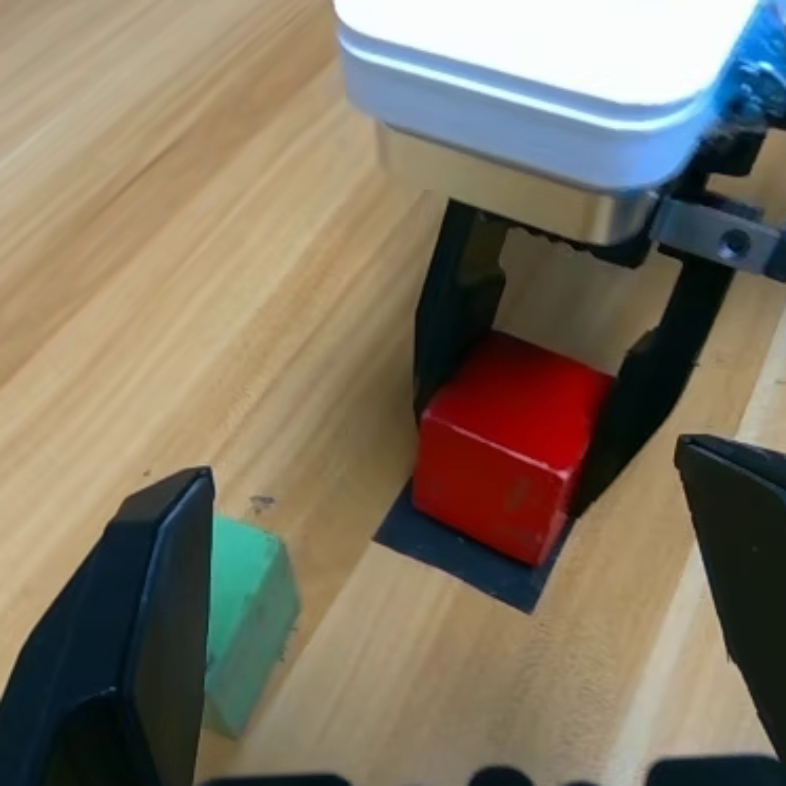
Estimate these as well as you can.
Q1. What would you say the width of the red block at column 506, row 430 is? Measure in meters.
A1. 0.041 meters.

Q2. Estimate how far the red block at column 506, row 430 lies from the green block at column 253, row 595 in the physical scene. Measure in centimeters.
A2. 7.6 centimeters.

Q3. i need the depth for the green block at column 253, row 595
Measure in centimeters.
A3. 19.2 centimeters.

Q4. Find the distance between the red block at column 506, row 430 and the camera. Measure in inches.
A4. 8.3 inches.

